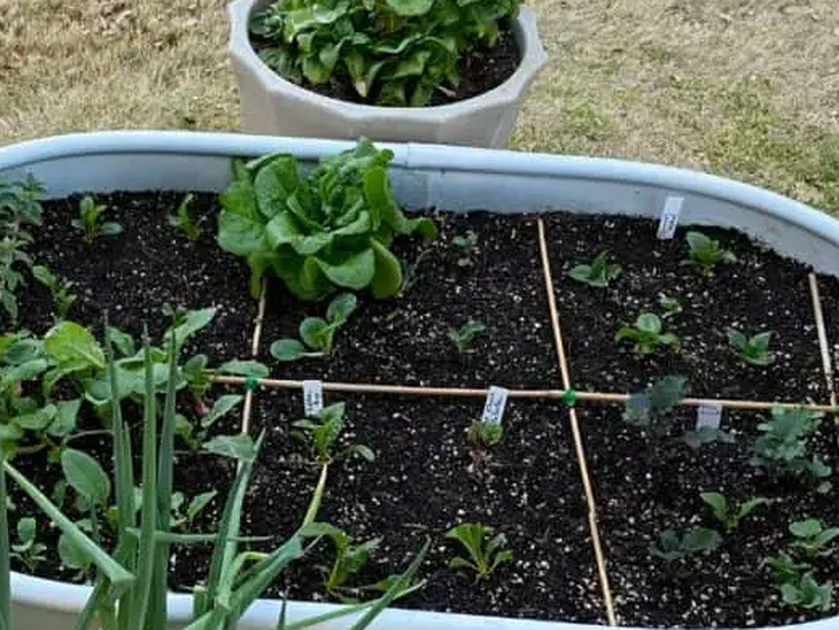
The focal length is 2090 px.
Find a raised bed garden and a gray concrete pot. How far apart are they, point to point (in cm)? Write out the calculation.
Raised bed garden: at (545, 472), depth: about 208.1 cm
Gray concrete pot: at (367, 121), depth: about 240.9 cm
Gap in the image plane: about 44.0 cm
Depth gap = 240.9 - 208.1 = 32.8 cm
Straight-line distance = sqrt(gap in the image plane^2 + depth gap^2) = sqrt(44.0^2 + 32.8^2) = 54.9 cm
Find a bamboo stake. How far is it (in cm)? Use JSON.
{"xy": [583, 400], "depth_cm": 214.5}
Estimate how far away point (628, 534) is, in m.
2.04
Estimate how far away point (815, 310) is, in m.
2.24
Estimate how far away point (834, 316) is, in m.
2.24
